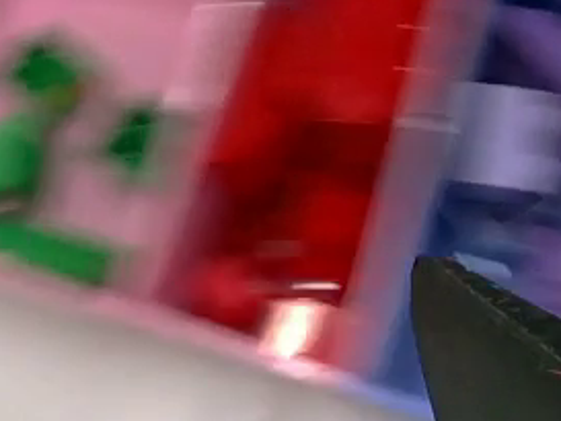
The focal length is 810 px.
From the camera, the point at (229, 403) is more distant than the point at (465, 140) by 4.7 centimetres.
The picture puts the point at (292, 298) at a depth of 27.5 centimetres.
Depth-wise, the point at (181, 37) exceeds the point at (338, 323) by 8.0 centimetres.
